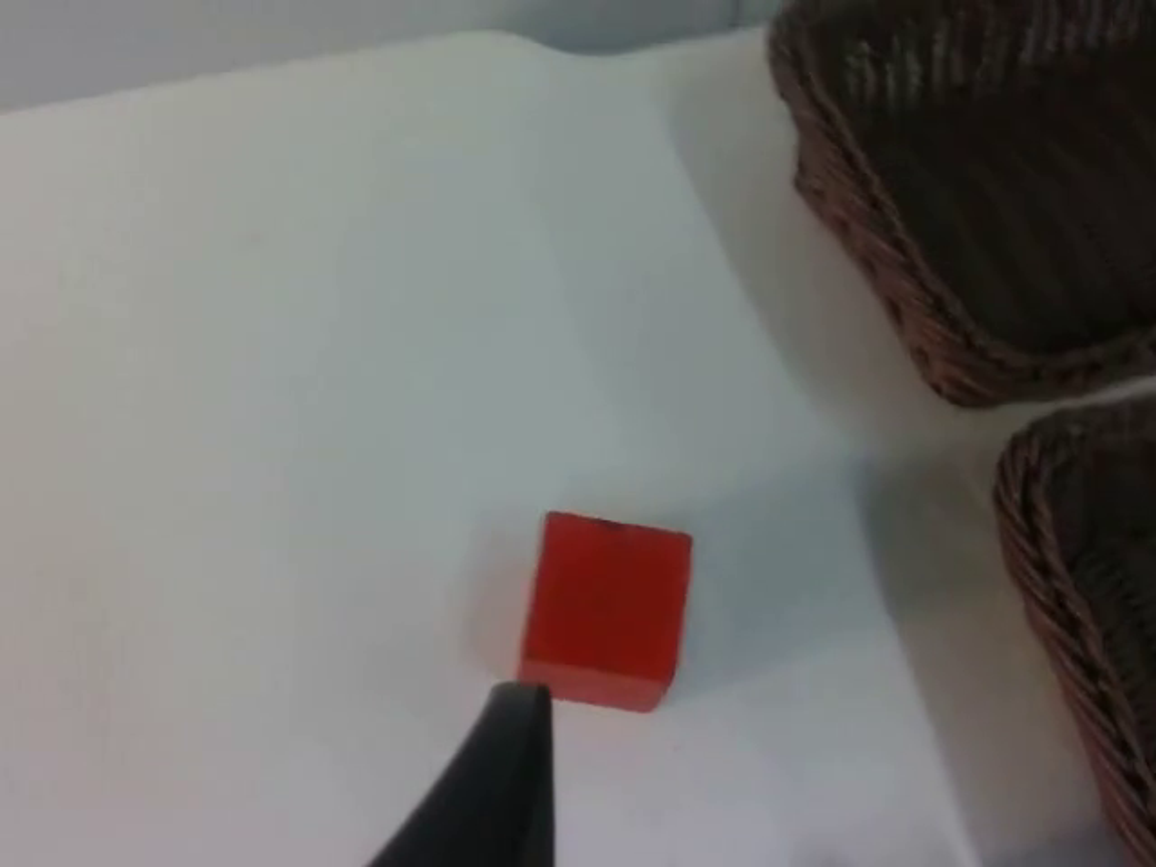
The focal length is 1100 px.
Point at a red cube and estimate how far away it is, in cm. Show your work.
Location: (604, 627)
Edges: (591, 701), (622, 523)
Size in the image = sqrt((622 - 591)**2 + (701 - 523)**2) = 181 px
Real size ~ 6.1 cm
Distance from the camera = focal length * real size / size in the image = 1100 * 6.1 / 181 = 37.1 cm
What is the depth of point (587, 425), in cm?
42.6
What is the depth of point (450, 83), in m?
0.494
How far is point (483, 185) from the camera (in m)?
0.471
